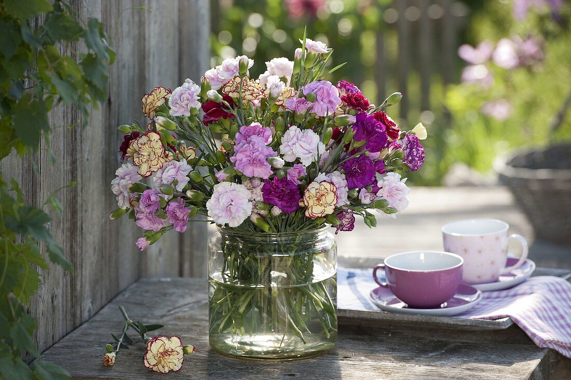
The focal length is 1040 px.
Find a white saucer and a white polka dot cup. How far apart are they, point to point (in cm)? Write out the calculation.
White saucer: at (444, 310), depth ≈ 134.3 cm
White polka dot cup: at (481, 248), depth ≈ 145.7 cm
Difference in the image plane ≈ 10.1 cm
Depth difference = 145.7 − 134.3 = 11.4 cm
Straight-line distance = √(difference in the image plane² + depth difference²) = √(10.1² + 11.4²) = 15.2 cm
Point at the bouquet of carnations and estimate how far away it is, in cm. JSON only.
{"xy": [266, 188], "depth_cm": 118.7}
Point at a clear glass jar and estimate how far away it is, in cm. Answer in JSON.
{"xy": [272, 293], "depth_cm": 124.7}
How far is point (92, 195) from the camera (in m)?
1.406
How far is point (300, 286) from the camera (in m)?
1.256
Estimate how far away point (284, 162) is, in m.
1.205
